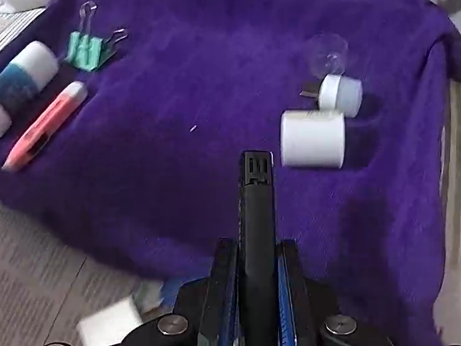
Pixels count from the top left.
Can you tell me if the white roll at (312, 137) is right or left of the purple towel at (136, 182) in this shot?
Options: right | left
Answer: right
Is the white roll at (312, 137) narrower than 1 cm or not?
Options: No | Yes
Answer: No
